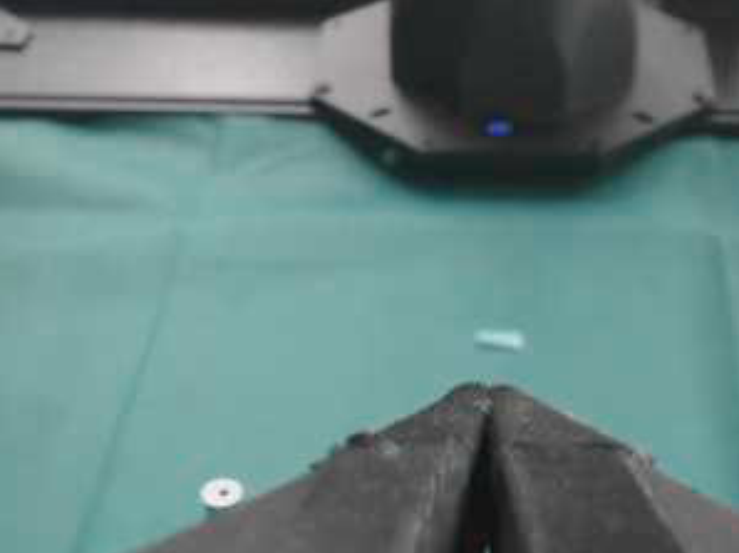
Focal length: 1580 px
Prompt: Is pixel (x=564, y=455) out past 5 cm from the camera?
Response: yes

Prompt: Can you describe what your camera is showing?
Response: Dark gripper fingers are above a teal-green cloth with a small round white piece and a small pale piece on it, and a dark and metallic device stands at the back.

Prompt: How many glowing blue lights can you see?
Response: There is one glowing blue light.

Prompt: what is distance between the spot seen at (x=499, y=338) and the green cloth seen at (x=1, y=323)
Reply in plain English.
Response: It comes to 19.5 cm.

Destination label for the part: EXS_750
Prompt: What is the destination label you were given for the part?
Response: The destination label is EXS_750.

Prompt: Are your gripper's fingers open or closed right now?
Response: Closed, tips together

